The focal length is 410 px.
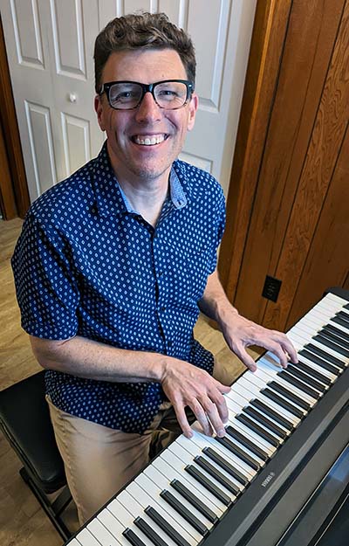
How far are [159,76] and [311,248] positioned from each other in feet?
3.45

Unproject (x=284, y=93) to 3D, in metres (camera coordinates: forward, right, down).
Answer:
(1.42, 0.38, -0.62)

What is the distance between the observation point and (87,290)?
84cm

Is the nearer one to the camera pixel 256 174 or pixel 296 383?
pixel 296 383

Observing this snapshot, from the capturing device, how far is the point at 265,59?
4.54 feet

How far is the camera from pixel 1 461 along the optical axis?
1.50m

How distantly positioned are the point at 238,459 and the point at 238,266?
48.5 inches

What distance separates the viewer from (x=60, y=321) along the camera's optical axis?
2.72 feet

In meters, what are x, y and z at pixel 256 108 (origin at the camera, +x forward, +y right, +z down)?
(1.47, 0.30, -0.59)

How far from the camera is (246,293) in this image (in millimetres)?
1922

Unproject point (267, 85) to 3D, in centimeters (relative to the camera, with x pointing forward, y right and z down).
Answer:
(143, 33, -66)

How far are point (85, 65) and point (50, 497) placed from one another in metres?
1.85

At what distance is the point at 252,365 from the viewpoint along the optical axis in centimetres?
88

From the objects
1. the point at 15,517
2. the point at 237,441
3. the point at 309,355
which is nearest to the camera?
the point at 237,441

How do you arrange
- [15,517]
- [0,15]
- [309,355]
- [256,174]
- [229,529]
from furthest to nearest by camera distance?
1. [0,15]
2. [256,174]
3. [15,517]
4. [309,355]
5. [229,529]

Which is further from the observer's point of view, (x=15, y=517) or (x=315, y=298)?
(x=315, y=298)

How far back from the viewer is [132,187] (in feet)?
2.91

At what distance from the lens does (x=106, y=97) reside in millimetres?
812

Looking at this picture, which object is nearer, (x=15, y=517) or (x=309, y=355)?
(x=309, y=355)

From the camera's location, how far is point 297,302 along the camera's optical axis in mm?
1775

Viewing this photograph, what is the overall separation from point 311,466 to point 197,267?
504 mm

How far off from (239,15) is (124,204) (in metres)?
0.97

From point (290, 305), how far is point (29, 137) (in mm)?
1876
